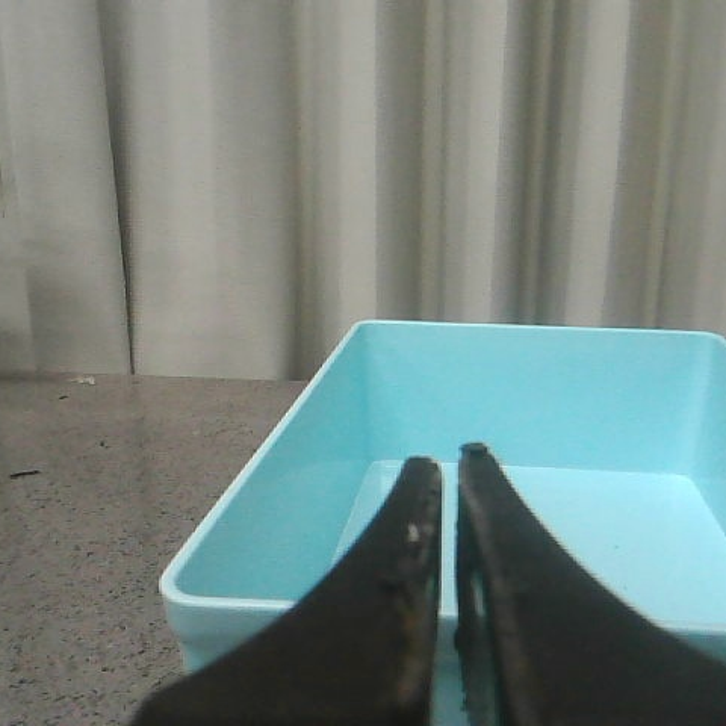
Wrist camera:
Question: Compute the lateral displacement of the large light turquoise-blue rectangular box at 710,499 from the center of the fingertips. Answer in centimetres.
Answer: 16.0 cm to the right.

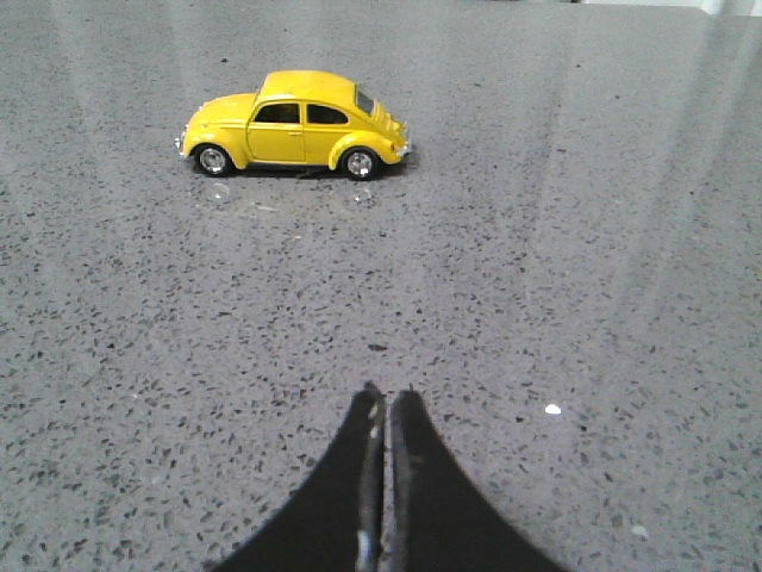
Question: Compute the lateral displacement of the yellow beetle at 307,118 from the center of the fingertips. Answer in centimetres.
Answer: 3.3 cm to the left.

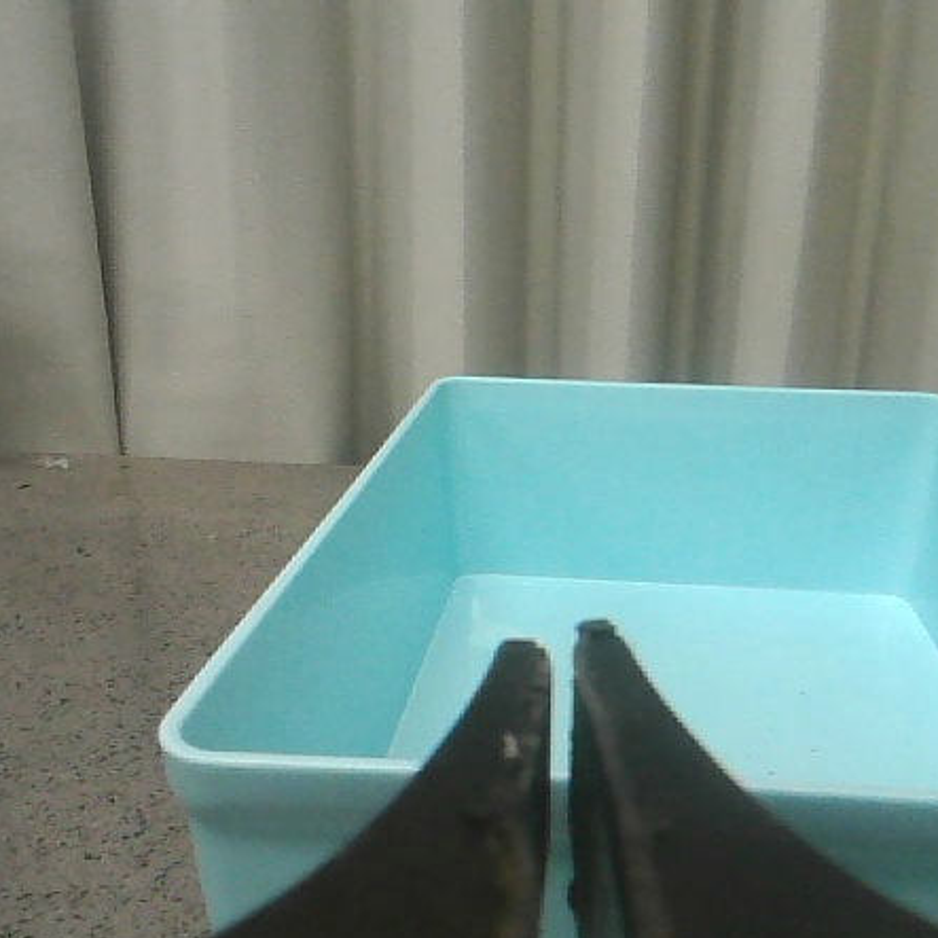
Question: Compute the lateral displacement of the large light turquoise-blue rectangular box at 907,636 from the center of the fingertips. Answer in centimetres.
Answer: 15.5 cm to the right.

